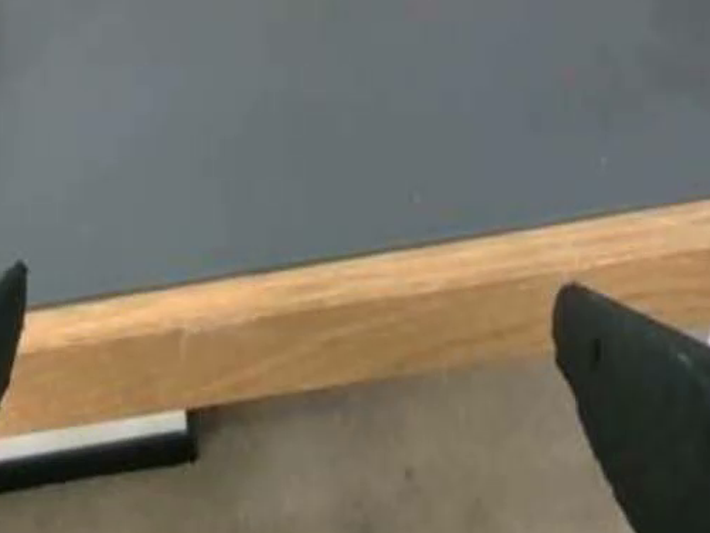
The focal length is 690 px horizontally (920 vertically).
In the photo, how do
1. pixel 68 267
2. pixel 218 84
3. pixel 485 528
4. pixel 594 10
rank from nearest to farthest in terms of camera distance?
pixel 68 267 < pixel 218 84 < pixel 594 10 < pixel 485 528

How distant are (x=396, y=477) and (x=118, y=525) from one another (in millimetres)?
447

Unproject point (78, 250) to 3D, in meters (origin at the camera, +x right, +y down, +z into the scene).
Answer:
(-0.080, -0.004, 0.190)

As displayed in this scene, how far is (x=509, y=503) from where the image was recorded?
110.1 cm

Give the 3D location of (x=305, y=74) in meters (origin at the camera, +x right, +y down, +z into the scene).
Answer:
(-0.020, -0.055, 0.265)

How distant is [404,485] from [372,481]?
51 millimetres

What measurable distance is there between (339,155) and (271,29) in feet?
0.27

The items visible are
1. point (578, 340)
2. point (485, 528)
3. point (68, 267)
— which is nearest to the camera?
point (578, 340)

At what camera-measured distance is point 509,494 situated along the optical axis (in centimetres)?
111.4

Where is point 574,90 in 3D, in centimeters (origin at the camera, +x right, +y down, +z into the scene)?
(7.6, -4.7, 26.6)

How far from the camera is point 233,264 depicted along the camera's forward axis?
19.1 cm

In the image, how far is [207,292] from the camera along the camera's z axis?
0.605 feet

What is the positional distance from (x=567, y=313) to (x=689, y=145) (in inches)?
5.51

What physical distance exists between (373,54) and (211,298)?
0.12m

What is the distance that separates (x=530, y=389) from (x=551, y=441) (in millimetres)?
107

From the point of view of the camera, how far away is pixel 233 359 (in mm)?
188

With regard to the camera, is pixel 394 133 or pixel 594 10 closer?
pixel 394 133

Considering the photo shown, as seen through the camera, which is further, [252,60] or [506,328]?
[252,60]

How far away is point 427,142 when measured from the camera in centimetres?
23.9

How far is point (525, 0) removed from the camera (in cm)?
31.6

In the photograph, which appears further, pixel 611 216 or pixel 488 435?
pixel 488 435

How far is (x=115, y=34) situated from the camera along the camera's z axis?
0.28 metres

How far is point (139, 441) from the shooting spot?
109.5cm
